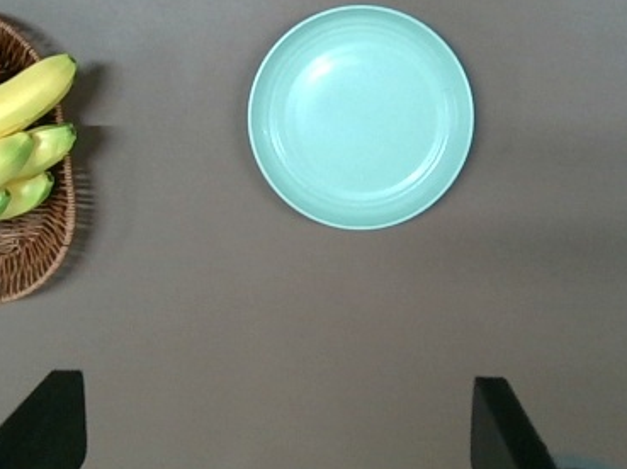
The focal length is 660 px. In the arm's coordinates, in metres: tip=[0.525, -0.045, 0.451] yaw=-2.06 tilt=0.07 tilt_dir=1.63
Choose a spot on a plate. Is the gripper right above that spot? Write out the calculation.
Plate: pixel (359, 102)
Spot straight below the gripper: (337, 173)
Gap right in the picture ≈ 0.020 m
Gap up in the picture ≈ 0.065 m
Picture right, in the arm's axes = (cos(yaw), sin(yaw)) = (cos(-2.06), sin(-2.06)) = (-0.470, -0.883)
Picture up, in the arm's axes = (-sin(yaw), cos(yaw)) = (0.883, -0.470)
Move = gap right × picture right + gap up × picture up = 0.020 × (-0.470, -0.883) + 0.065 × (0.883, -0.470) = (0.048, -0.048) m
Target = tip + move = (0.525, -0.045) + (0.048, -0.048) = (0.573, -0.093) m
Length of the move = √(0.048² + (-0.048)²) = 0.068 m
Lined up (within 0.02 m)? 0.068 ≥ 0.02, so no
